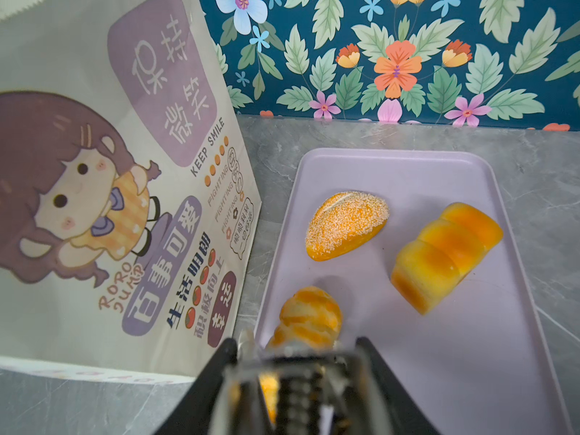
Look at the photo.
Camera-to-pixel (x=378, y=115) range (centimeters)? No need to be exact. Reply in plain English.
=> I'd say 45 cm.
Camera-to-pixel (x=44, y=55) range (centimeters)? No need to be exact. Reply in plain English.
=> I'd say 9 cm.
Camera-to-pixel (x=549, y=293) range (centimeters)? No need to be exact. Reply in plain English.
=> I'd say 25 cm.
